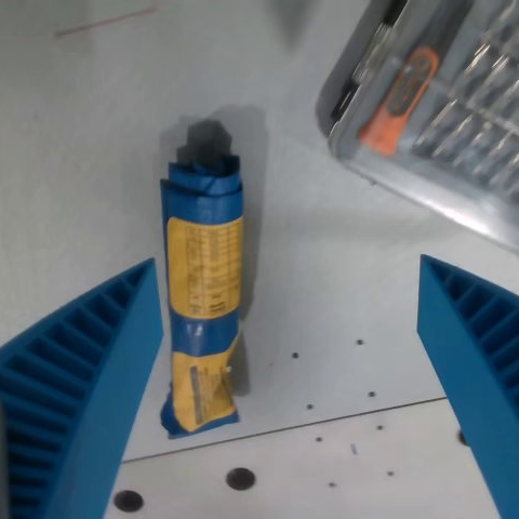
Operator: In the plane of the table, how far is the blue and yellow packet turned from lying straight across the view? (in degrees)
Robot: 88°
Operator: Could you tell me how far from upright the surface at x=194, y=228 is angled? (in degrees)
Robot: 64°
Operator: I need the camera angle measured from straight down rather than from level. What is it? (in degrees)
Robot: 26°
